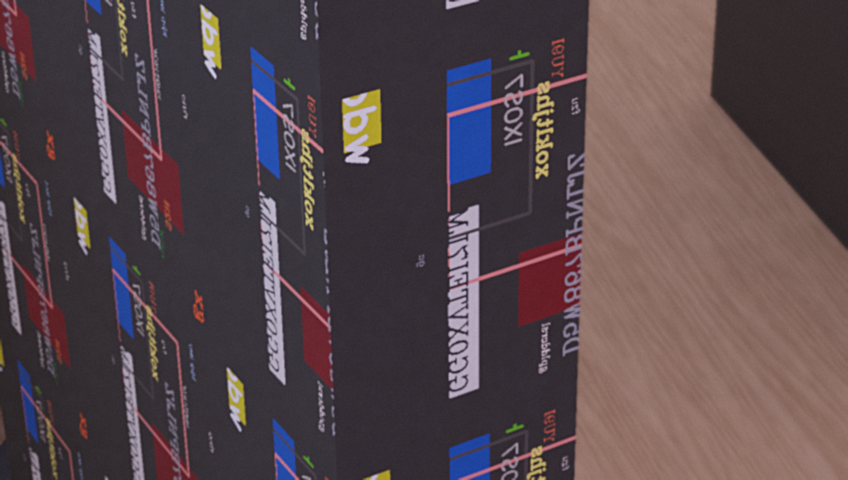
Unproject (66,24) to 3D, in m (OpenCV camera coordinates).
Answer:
(-0.075, -0.045, 0.449)

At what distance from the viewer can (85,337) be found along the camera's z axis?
50.1cm

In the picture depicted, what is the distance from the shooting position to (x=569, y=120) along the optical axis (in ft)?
1.232

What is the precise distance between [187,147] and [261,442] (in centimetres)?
5.9

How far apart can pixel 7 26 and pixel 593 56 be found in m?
2.550

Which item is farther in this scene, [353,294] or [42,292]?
[42,292]

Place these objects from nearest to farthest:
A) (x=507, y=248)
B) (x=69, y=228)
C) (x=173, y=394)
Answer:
1. (x=507, y=248)
2. (x=173, y=394)
3. (x=69, y=228)

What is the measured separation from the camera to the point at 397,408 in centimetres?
38.5

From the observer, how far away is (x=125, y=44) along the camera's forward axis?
1.379 feet

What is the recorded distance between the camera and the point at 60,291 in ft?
1.670

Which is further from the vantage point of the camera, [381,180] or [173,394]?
[173,394]

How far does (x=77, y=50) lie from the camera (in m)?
0.448

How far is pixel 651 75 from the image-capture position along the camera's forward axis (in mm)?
2953

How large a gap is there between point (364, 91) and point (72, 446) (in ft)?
0.716

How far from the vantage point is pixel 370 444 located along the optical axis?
386 millimetres

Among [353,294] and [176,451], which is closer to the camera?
[353,294]

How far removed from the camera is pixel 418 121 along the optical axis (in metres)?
0.358

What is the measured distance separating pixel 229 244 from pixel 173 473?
88 mm

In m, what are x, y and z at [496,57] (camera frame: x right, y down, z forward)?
(0.012, -0.031, 0.361)

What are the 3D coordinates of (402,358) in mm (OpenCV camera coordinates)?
(-4, 21, 381)

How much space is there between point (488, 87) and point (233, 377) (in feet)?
0.299

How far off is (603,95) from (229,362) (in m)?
2.511

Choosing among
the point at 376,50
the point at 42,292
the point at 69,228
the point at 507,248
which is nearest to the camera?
the point at 376,50
